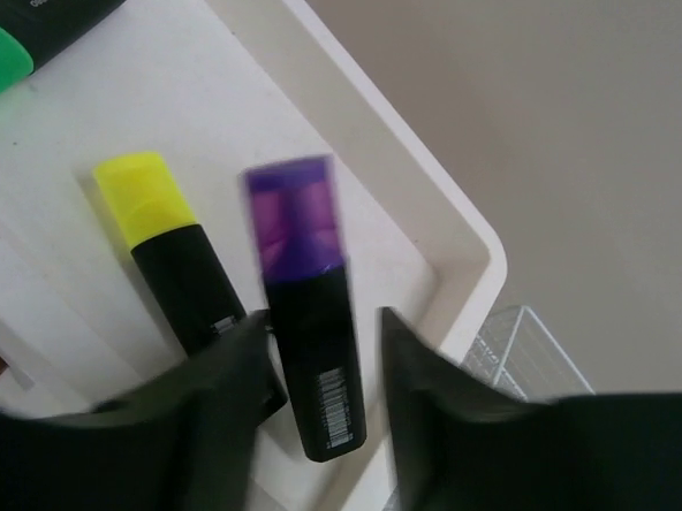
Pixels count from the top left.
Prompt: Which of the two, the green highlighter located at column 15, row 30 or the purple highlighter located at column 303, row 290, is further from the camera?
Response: The green highlighter

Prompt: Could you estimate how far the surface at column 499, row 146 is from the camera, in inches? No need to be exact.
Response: 13 inches

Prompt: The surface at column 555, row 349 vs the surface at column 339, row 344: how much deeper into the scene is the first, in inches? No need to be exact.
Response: 8 inches

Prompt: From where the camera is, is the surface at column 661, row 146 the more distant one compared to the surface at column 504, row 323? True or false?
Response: False

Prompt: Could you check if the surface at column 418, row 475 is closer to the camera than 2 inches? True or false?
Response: False

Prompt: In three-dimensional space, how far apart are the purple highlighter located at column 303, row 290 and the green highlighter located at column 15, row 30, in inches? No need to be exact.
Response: 5 inches

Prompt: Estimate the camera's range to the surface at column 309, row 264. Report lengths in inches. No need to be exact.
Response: 5 inches

